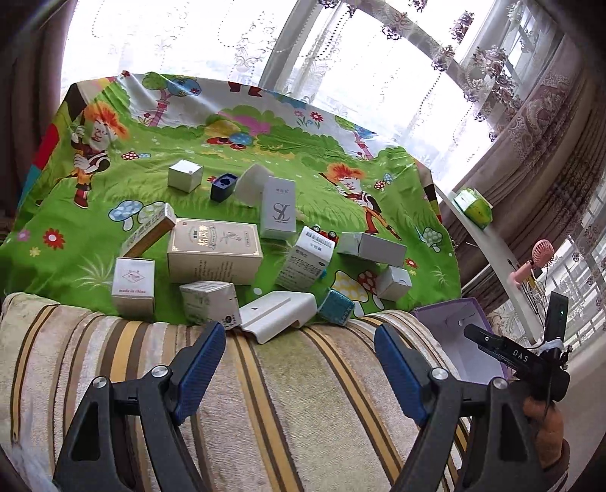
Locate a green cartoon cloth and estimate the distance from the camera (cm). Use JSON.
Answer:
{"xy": [264, 151], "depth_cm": 51.7}

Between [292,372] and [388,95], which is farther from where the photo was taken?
[388,95]

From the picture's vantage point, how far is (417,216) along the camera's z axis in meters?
0.54

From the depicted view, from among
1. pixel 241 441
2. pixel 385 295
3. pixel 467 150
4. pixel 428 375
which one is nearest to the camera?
pixel 428 375

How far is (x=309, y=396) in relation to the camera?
13.0cm

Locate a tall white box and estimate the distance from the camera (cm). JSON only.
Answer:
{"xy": [279, 208], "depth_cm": 30.7}

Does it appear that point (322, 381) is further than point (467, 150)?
No

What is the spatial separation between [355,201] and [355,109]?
39.4 cm

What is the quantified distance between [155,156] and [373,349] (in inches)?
18.50

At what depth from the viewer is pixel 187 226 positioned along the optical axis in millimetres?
219

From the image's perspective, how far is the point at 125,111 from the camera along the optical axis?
32.0 centimetres

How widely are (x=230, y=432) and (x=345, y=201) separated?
487 mm

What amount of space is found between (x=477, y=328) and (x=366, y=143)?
2.138 feet

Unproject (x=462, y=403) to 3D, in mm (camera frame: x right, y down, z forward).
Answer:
(55, 48, 54)

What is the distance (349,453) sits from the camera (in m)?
0.10

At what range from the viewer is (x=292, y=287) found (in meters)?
0.28

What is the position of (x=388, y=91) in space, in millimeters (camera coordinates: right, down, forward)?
(304, -578, 593)

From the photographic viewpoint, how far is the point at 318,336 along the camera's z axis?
196 mm

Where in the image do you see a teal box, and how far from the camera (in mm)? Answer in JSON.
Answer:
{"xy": [335, 305], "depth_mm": 221}

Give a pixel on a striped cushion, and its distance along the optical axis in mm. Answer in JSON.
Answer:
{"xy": [284, 397], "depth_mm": 125}

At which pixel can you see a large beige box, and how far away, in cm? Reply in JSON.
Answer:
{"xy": [213, 251], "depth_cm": 21.3}

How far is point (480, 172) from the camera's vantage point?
0.77 m

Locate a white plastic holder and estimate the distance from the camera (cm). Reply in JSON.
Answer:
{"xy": [278, 310], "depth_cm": 19.7}
